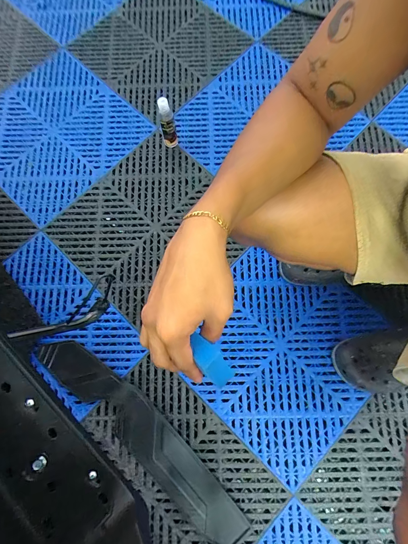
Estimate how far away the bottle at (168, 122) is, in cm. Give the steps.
Edges: (162, 96), (171, 147)
Real size ≈ 12.6 cm
Size in pixels = √((171 − 162)² + (147 − 96)²) = 52 px
Focal length ≈ 290 px
Depth = focal length × real size ÷ size in pixels = 290 × 12.6 ÷ 52 = 70.3 cm
